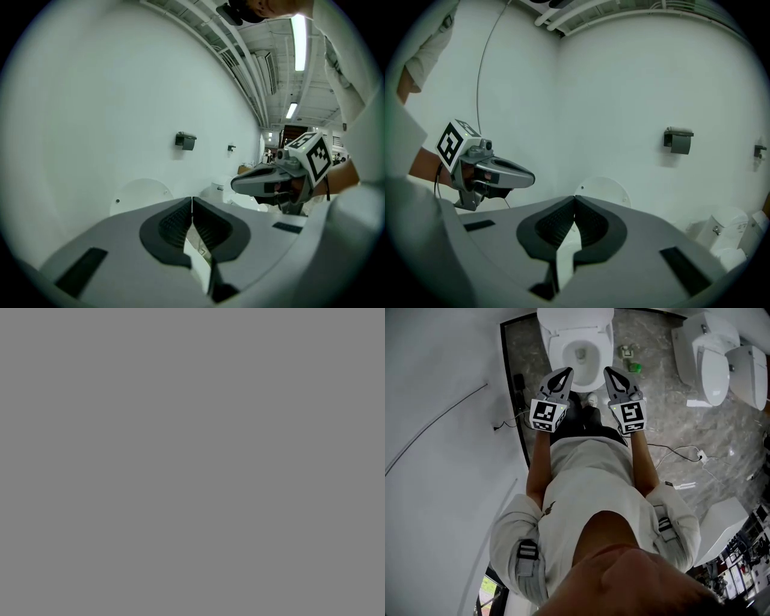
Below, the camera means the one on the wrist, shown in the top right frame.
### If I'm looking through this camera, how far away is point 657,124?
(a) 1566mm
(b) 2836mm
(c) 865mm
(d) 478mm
d

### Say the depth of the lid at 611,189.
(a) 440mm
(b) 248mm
a

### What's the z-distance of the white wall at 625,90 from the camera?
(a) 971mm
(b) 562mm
b

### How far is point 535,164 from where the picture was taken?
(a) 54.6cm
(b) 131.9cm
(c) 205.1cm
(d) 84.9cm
d

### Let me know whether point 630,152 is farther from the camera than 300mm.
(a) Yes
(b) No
a

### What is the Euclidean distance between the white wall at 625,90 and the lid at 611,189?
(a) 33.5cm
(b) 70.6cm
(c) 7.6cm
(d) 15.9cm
b

